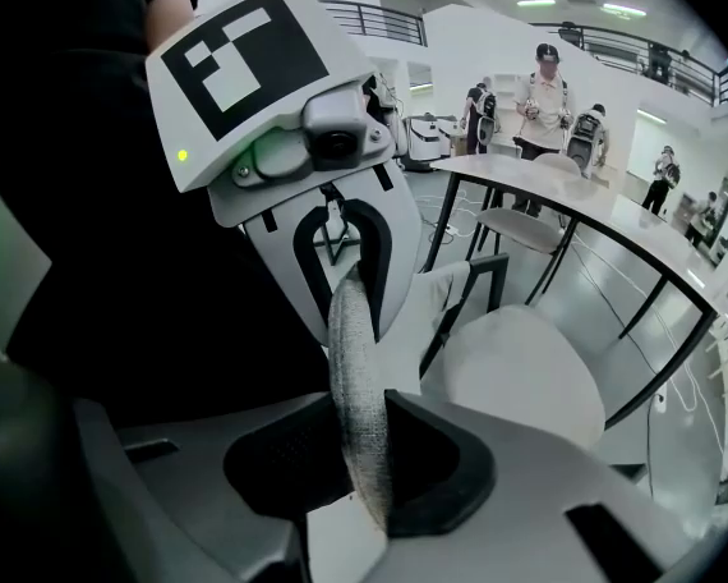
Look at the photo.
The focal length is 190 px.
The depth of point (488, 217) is 0.911 m.
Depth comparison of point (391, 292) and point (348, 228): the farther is point (348, 228).
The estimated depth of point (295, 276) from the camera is 0.107 m.
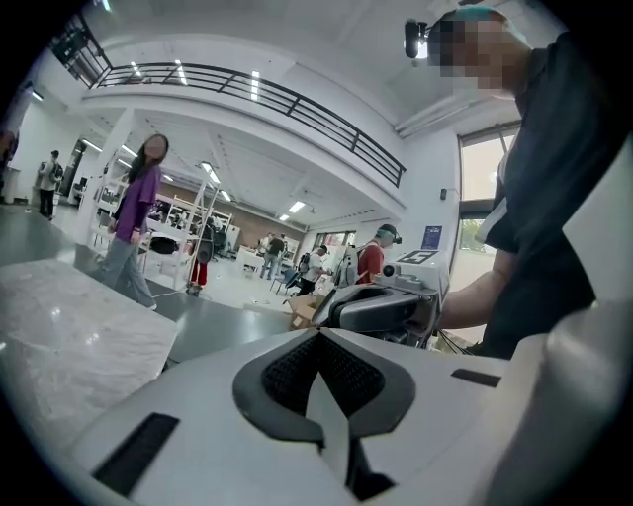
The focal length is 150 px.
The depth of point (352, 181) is 2.279 m.
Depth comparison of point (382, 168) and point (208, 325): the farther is point (382, 168).
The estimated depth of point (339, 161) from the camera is 2.164 m.
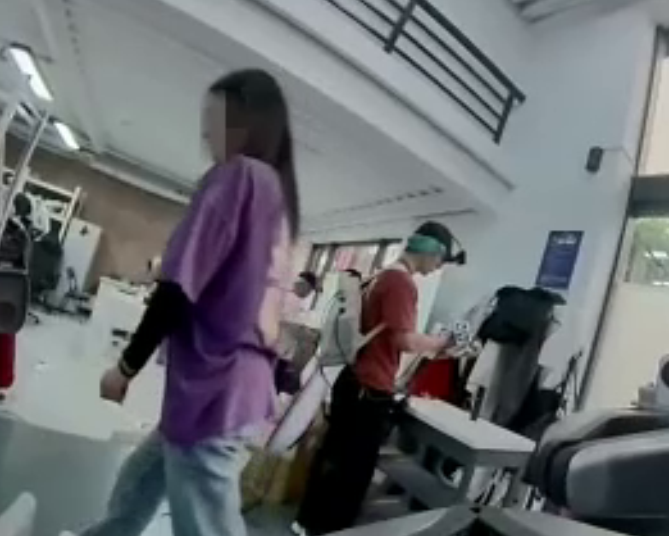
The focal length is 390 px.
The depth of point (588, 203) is 2.376 m.
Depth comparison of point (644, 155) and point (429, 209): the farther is point (429, 209).
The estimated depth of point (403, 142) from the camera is 2.725 m.
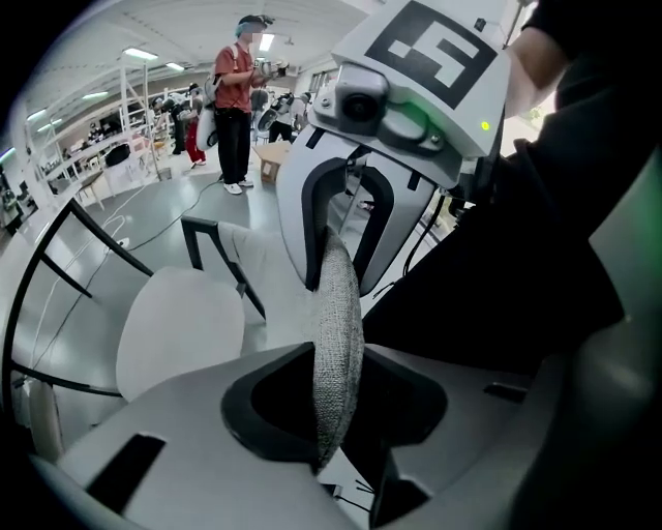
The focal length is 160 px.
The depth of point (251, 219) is 1.284 m.
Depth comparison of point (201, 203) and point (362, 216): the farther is point (362, 216).
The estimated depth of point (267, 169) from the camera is 1.664 m.
